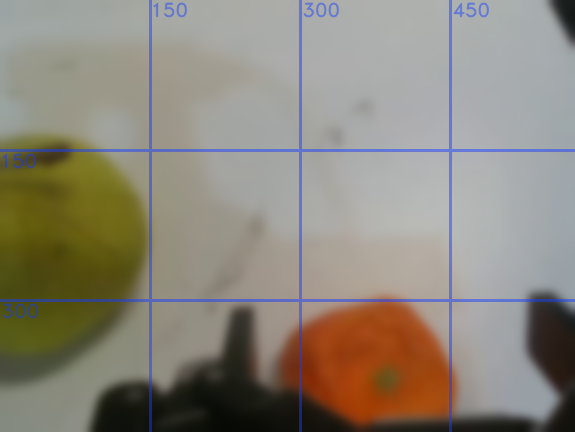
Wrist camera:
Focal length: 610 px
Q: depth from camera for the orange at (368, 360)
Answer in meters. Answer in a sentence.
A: The orange at (368, 360) appears at a camera distance of 0.195 m.
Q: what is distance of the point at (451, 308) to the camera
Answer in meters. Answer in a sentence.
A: The distance from the camera to the point at (451, 308) is 0.256 m.
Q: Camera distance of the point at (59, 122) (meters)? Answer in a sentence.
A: The distance between the lens and the point at (59, 122) is 0.276 m.
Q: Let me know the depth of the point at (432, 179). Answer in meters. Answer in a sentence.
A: Looking through the camera, the point at (432, 179) is about 0.274 m away.
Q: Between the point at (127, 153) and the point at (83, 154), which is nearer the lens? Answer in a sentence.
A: Between the point at (127, 153) and the point at (83, 154), the nearer to the camera turns out to be the point at (83, 154).
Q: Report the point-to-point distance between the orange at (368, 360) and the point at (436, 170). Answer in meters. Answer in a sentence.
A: Going straight from the orange at (368, 360) to the point at (436, 170) covers 0.111 m.
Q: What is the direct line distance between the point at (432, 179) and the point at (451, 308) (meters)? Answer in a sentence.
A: The actual distance between the point at (432, 179) and the point at (451, 308) is close to 0.057 m.
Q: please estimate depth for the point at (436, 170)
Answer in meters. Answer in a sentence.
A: From the lens, the point at (436, 170) is about 0.275 m away.
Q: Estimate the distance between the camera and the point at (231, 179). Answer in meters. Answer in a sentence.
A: Seen from the camera, the point at (231, 179) lies at a depth of 0.271 m.
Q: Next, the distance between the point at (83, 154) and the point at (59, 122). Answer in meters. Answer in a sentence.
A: Measured in 3D, the distance from the point at (83, 154) to the point at (59, 122) is 0.075 m.
